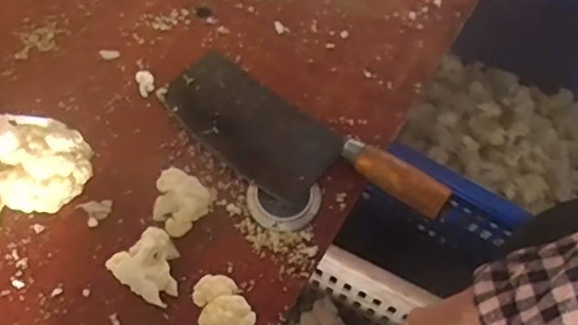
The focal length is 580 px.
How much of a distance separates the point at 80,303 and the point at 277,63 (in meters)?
0.286

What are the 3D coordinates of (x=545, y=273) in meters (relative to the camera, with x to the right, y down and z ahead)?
(0.149, 0.065, 0.334)

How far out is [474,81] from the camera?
2.959ft

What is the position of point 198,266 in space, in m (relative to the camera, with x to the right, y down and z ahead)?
(-0.074, 0.086, 0.475)

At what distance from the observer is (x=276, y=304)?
0.462 meters

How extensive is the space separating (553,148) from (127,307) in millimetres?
597

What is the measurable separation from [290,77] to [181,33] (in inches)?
4.78

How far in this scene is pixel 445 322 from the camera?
34.4 cm

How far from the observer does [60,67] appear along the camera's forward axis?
55.9cm

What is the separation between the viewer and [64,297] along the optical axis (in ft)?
1.504

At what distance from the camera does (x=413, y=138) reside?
33.44 inches

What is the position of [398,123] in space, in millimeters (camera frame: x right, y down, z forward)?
(103, -36, 542)

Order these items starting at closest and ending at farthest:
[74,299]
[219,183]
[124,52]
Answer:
[74,299] → [219,183] → [124,52]

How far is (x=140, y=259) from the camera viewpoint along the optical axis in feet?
1.454

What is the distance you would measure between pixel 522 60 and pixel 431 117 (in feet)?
0.797

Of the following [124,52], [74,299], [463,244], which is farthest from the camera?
[463,244]

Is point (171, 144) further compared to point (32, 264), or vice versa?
point (171, 144)

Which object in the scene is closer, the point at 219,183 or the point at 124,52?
the point at 219,183

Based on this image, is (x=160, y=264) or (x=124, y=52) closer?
(x=160, y=264)

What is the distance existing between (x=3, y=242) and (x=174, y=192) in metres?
0.148

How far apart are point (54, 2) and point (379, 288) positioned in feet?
1.434

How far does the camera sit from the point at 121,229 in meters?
0.488

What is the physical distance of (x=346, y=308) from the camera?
640 millimetres
